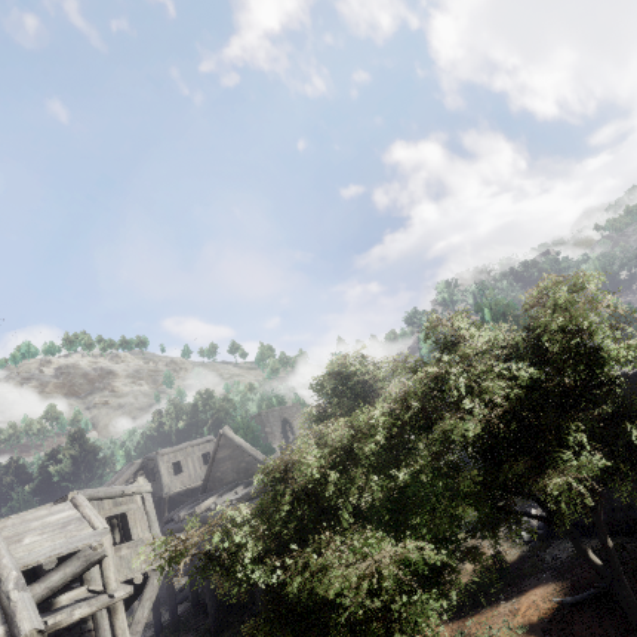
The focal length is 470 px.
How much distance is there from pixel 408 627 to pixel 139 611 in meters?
12.5

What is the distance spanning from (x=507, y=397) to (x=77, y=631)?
14864mm

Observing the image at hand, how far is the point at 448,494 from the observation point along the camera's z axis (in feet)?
31.9

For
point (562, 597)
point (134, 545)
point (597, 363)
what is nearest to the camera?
point (597, 363)

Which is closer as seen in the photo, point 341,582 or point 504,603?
point 341,582

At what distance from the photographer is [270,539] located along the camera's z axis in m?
11.1

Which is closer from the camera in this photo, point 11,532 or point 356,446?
point 356,446

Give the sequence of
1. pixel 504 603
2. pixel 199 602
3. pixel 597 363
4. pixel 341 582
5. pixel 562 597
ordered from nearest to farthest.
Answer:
1. pixel 341 582
2. pixel 597 363
3. pixel 562 597
4. pixel 504 603
5. pixel 199 602

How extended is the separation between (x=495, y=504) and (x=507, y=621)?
468cm

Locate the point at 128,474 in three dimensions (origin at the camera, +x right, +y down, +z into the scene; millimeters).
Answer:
(-13582, 11254, 36985)

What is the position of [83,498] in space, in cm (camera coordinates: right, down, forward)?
(-755, 582, 1679)

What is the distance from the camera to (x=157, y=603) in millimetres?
29519

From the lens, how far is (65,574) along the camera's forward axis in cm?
1420

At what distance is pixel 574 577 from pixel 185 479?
29.1m

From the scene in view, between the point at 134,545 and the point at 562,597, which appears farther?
the point at 134,545

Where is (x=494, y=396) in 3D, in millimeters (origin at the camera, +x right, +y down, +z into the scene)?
(3914, 1681, 10215)

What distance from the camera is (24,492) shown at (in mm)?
80342

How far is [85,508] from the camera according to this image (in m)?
16.2

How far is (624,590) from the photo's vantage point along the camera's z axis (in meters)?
10.9

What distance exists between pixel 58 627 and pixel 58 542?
2.04 metres

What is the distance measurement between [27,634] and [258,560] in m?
5.34

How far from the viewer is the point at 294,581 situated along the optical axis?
28.7 feet

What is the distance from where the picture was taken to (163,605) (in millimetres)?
35877
